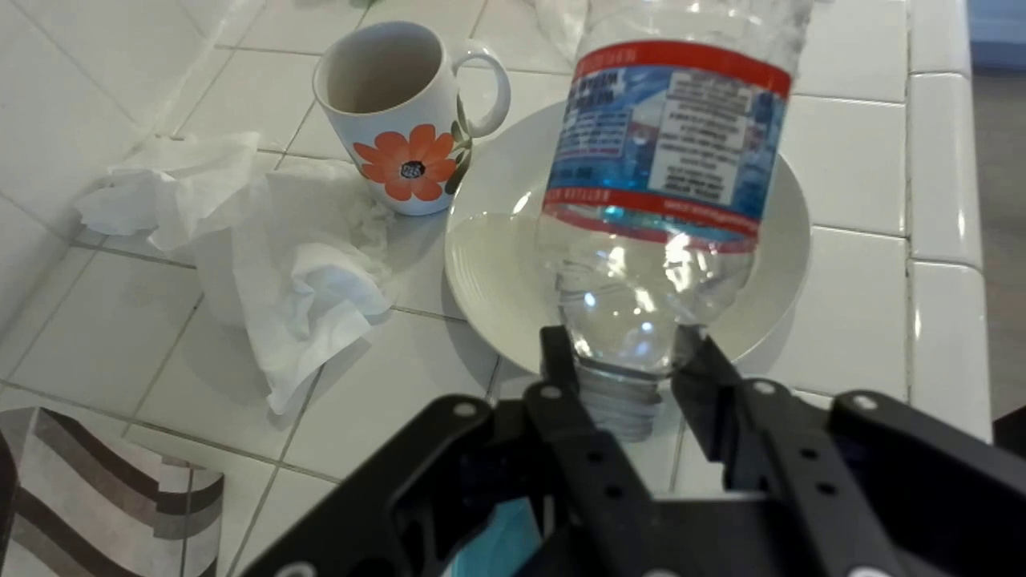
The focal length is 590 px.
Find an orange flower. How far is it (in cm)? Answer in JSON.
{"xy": [435, 165], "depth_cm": 37.3}
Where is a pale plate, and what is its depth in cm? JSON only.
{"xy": [493, 272], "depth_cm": 36.6}
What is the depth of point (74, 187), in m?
0.449
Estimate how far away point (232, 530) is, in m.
0.331
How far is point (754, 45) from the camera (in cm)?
13.4
